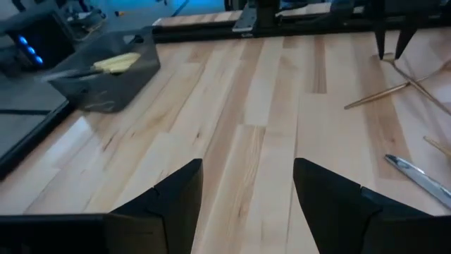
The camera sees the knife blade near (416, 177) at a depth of 249 mm.
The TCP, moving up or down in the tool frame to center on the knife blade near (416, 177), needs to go 80 mm down.
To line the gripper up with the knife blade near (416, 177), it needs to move 197 mm to the right.
